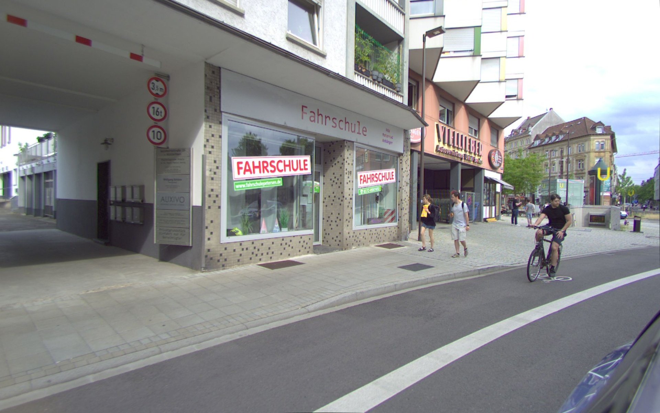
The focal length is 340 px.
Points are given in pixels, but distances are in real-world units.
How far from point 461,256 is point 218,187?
653 centimetres

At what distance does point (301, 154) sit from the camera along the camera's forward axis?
27.1 feet

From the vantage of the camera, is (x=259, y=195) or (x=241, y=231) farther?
(x=259, y=195)

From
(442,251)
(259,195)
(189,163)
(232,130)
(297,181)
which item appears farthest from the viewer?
(442,251)

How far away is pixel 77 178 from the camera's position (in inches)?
470

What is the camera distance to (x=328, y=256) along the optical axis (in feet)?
26.7

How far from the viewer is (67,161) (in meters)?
12.8

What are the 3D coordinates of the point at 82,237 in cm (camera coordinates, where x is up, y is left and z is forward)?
(-109, 794, 1115)

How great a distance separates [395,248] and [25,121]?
535 inches

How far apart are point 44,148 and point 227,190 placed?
19.2 meters

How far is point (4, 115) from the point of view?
37.0 feet

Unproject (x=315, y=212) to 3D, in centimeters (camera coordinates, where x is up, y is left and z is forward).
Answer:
(-25, 27, 865)

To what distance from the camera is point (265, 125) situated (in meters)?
7.36

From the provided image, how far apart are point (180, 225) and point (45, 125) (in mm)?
10600

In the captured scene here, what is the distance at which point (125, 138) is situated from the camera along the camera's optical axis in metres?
8.90

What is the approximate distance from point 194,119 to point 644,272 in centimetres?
1067

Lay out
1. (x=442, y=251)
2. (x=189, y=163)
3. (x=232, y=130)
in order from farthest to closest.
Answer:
(x=442, y=251)
(x=232, y=130)
(x=189, y=163)

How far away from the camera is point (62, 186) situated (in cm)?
1333

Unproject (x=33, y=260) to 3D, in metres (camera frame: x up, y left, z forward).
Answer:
(-1.16, 6.07, 7.10)

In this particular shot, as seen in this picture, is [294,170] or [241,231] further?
[294,170]

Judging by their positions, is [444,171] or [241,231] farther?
[444,171]

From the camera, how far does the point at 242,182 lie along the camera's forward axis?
22.7 feet

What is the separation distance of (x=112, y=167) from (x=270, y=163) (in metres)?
5.15
